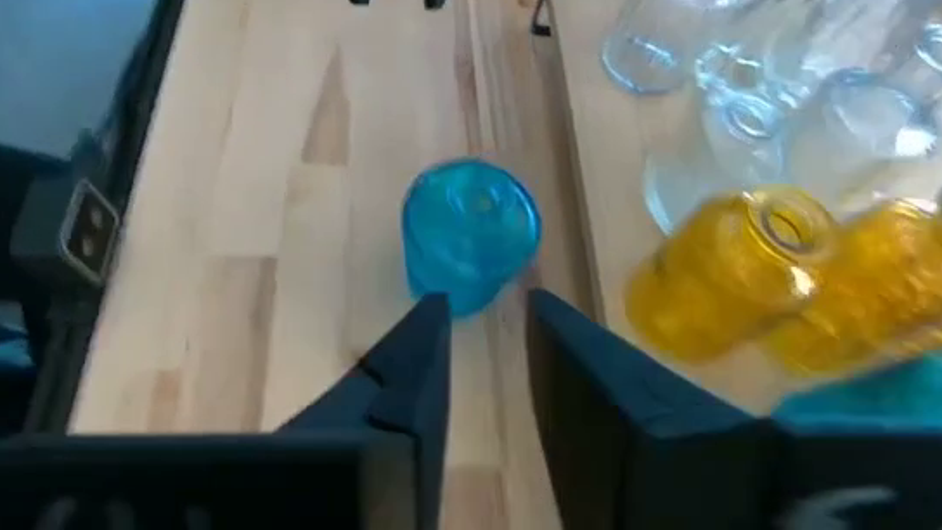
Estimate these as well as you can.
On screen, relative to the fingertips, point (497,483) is lower.
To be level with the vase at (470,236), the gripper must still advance 15.6 centimetres.
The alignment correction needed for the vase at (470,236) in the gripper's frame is 0.6 centimetres to the right and 4.7 centimetres down.
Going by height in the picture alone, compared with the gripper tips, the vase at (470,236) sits higher.
